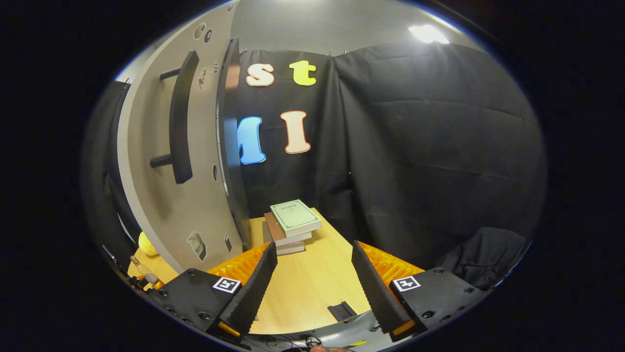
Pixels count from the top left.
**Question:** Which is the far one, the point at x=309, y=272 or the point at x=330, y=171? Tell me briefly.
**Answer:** Probably the point at x=330, y=171.

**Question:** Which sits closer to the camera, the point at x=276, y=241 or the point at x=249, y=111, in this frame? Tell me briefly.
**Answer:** The point at x=276, y=241.

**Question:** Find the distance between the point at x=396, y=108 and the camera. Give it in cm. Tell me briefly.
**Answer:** Maybe 66.6 centimeters.

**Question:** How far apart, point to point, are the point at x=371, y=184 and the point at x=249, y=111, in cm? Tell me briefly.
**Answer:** My estimate is 83.9 centimeters.

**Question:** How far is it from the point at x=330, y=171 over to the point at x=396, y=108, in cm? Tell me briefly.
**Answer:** Around 58.9 centimeters, point to point.

